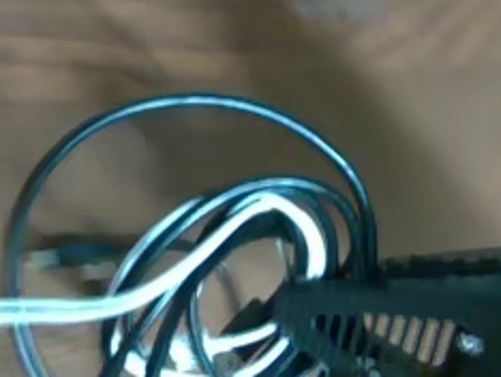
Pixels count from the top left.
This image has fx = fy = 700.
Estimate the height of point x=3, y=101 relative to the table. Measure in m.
0.000 meters
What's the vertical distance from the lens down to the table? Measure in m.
0.280 meters
